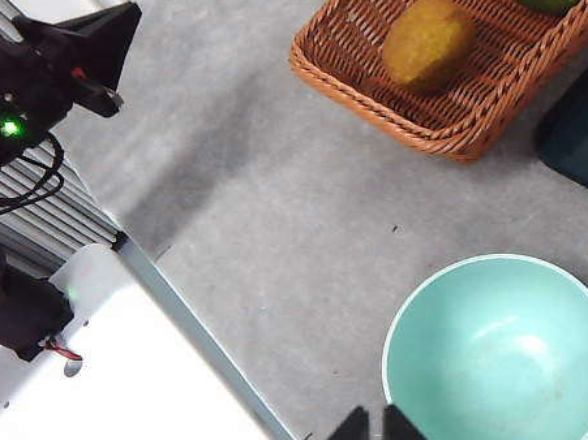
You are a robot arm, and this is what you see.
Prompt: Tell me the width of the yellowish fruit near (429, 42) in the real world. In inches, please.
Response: That'd be about 2.4 in.

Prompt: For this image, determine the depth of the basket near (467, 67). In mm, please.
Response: That's 454 mm.

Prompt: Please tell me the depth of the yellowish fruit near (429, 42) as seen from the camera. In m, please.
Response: Its depth is about 0.417 m.

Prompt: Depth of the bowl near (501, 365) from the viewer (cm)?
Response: Somewhere near 35.8 cm.

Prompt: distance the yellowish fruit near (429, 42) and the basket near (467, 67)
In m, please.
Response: It's about 0.050 m.

